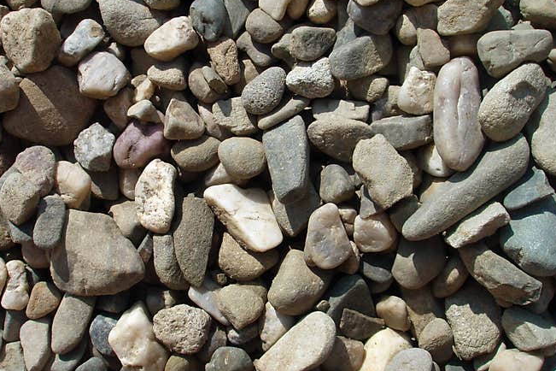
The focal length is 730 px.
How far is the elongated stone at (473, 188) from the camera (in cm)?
30.1
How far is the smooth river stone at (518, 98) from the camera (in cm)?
29.9
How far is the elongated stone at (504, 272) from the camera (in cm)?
30.2
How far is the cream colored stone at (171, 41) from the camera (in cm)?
34.1
